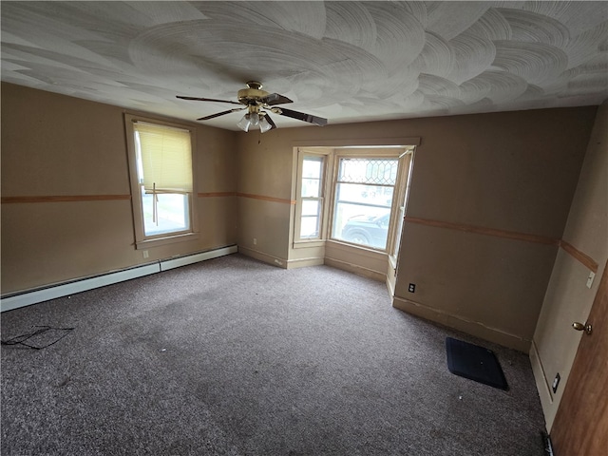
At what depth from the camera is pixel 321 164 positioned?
423 centimetres

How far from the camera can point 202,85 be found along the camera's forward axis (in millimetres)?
2102

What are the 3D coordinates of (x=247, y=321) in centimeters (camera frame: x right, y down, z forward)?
(-63, 104, 270)

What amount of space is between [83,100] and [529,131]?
4.70 m

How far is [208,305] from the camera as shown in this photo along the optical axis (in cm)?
298

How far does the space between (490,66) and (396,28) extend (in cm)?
76

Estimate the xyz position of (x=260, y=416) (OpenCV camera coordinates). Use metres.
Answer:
(-0.29, 1.28, 1.65)

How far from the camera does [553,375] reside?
1.83m

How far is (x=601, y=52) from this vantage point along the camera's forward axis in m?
1.24

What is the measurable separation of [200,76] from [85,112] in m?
1.99

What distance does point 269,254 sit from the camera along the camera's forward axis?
14.6ft

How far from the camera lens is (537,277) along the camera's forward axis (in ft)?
7.63

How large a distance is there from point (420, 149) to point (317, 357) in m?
2.47

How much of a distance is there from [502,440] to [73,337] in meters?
3.54

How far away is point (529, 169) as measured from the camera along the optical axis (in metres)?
2.27

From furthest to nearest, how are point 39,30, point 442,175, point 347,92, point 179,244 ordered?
point 179,244, point 442,175, point 347,92, point 39,30

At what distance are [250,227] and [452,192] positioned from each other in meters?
3.35

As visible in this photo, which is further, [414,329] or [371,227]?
[371,227]

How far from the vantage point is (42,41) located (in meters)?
1.49

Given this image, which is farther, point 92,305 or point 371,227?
point 371,227

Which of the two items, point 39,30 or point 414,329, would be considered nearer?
point 39,30

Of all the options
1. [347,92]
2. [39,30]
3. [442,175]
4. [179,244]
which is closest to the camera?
[39,30]

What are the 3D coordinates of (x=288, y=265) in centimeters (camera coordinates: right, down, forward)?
(-27, 65, 423)
